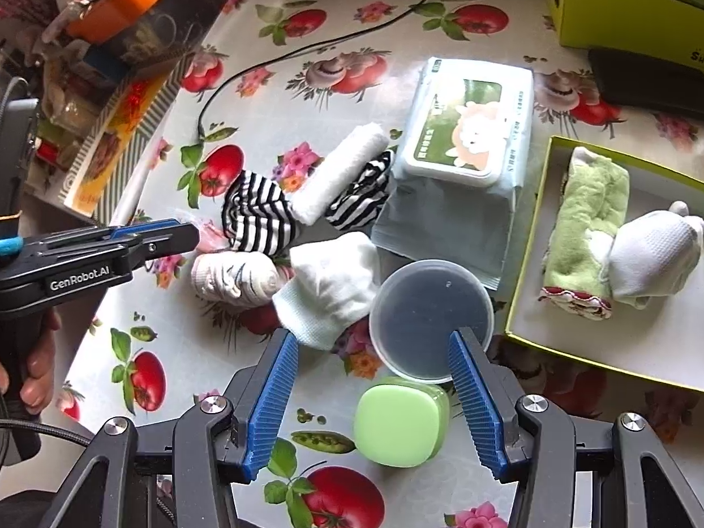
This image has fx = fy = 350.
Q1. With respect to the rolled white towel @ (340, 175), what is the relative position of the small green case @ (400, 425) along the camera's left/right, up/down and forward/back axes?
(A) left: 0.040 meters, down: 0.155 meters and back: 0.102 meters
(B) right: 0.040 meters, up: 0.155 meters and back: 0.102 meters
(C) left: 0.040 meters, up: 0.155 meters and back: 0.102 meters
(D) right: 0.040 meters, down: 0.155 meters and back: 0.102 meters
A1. D

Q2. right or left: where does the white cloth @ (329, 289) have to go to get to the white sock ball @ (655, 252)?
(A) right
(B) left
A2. A

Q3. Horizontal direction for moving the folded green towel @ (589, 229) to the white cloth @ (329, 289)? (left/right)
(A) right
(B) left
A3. B

